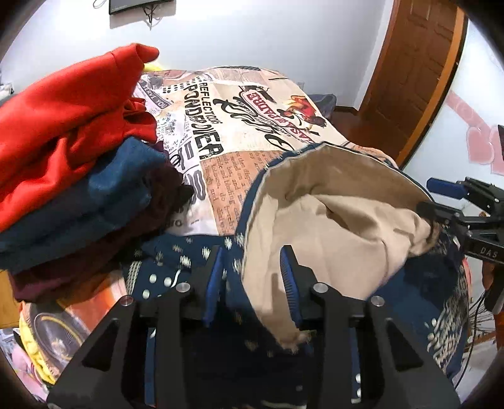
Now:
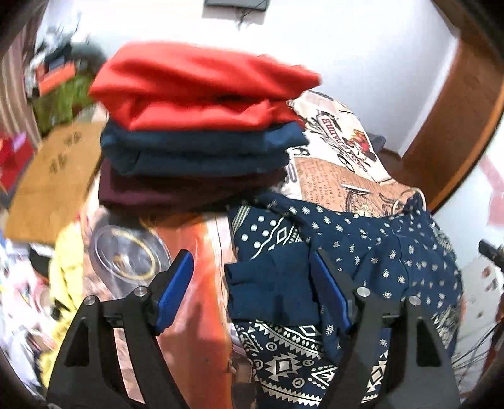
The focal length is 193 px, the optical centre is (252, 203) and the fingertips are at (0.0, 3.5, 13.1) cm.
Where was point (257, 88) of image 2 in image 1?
[42, 130]
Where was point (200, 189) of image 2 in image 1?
[84, 257]
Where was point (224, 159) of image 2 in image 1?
[68, 232]
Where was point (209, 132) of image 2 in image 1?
[35, 212]
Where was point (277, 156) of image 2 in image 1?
[129, 196]
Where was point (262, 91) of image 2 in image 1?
[50, 130]
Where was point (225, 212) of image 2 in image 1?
[122, 271]
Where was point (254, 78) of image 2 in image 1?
[35, 119]
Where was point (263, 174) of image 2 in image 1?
[128, 223]
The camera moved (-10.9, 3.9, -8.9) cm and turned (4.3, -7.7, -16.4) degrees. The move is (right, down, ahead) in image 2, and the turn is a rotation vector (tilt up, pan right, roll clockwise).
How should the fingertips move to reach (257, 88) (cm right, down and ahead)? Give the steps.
Match in image 1: (42, 130)
Lens distortion: too large to triangulate
Depth by eye ≈ 16.7 cm
Right of the camera ≈ 0.5 cm
Down from the camera ≈ -11.4 cm
From the fingertips = (right, down, depth) - fingertips = (0.5, -11.4, 16.7) - (0.0, 3.5, 13.1) = (0.5, -14.9, 3.6) cm
If I closed now, would that point be between the fingertips? no
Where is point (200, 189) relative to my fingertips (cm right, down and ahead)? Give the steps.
Match in image 1: (84, 257)
Lens distortion: too large to triangulate
Depth by eye ≈ 23.6 cm
Right of the camera ≈ -6.6 cm
Down from the camera ≈ -1.8 cm
From the fingertips = (right, down, depth) - fingertips = (-6.6, -1.8, 23.6) - (0.0, 3.5, 13.1) = (-6.6, -5.3, 10.5) cm
If I closed now, would that point be between the fingertips? no
